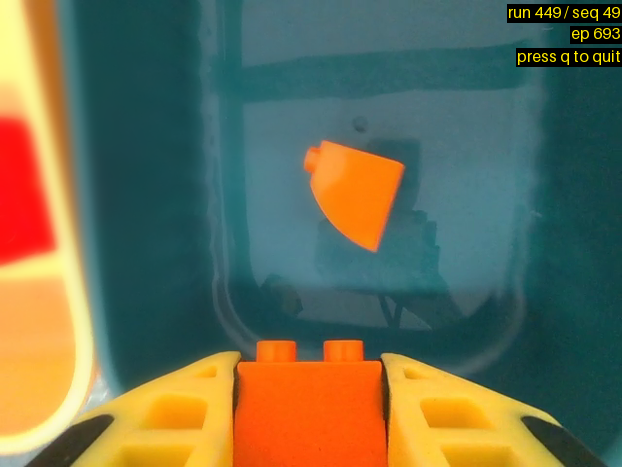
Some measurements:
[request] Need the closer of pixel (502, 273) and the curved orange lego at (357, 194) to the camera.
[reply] The curved orange lego at (357, 194)
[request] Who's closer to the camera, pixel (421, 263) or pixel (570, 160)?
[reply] Pixel (570, 160)
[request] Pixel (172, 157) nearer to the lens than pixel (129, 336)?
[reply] Nope
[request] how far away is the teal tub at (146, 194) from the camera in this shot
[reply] 0.141 m
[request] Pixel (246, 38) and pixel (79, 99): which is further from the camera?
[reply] Pixel (246, 38)
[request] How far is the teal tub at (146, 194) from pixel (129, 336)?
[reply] 0.051 m
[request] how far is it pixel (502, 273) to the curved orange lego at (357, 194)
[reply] 0.073 m
